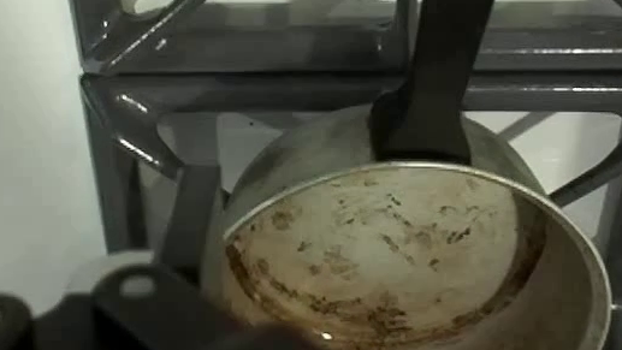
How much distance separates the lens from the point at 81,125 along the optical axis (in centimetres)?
39.3

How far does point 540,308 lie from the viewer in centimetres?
39.9

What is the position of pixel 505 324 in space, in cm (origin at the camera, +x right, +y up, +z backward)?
(9.0, -6.8, -41.9)

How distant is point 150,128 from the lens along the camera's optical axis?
373mm

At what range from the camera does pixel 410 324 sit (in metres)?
0.44

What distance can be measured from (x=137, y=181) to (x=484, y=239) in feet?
0.53

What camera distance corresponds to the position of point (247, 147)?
42.4cm

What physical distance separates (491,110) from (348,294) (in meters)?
0.12

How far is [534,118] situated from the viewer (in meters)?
0.42

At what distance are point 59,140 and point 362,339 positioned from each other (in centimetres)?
17.3

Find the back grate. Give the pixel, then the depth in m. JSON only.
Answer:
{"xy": [594, 94], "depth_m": 0.370}

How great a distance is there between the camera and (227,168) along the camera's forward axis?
1.412ft

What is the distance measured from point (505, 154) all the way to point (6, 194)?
0.23 meters

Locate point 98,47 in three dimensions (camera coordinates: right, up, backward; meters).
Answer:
(-0.086, 0.052, -0.353)

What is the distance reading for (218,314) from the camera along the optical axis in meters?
0.11
